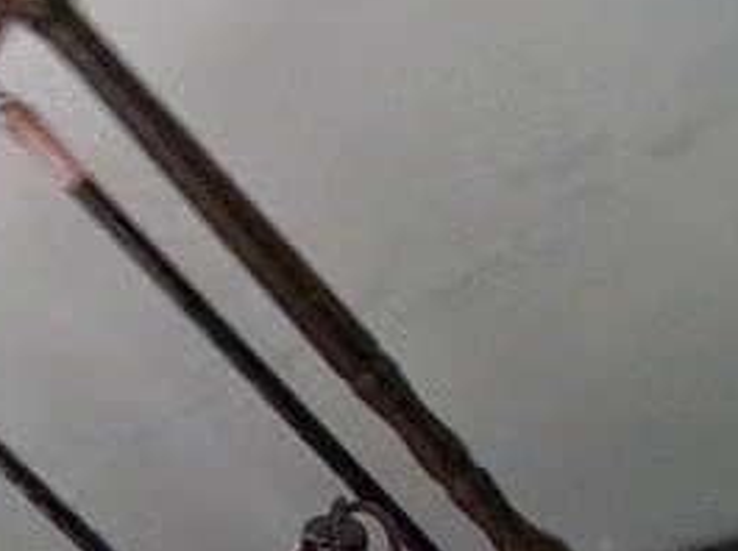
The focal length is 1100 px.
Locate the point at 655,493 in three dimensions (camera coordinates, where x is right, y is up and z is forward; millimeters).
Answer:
(126, -97, 487)

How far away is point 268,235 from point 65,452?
41.3 cm

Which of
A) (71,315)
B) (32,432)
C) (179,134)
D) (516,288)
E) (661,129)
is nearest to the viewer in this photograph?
(179,134)

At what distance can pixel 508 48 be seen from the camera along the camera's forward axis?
1.314 feet

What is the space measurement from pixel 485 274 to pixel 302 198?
0.083 metres

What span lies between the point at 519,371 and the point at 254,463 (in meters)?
0.170

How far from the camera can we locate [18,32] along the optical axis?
1.550 ft

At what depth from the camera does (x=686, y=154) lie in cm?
39.9

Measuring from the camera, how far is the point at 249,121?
17.99 inches

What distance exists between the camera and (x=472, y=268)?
0.457m

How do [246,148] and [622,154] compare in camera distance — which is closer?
[622,154]

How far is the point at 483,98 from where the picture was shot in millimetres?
414

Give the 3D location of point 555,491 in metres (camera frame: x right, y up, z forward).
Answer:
(0.086, -0.100, 0.508)

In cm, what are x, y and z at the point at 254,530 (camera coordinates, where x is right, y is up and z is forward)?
(-6.5, -14.5, 60.9)

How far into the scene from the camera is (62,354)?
584 mm

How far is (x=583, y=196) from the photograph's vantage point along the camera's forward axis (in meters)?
0.422

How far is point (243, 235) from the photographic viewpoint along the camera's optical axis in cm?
27.0

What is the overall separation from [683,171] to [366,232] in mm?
129

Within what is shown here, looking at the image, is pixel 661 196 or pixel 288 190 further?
pixel 288 190

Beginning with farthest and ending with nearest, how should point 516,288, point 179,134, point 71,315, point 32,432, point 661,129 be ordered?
1. point 32,432
2. point 71,315
3. point 516,288
4. point 661,129
5. point 179,134

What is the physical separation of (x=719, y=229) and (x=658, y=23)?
7.9 centimetres

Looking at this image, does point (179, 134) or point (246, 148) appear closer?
point (179, 134)

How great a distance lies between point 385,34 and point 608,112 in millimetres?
84
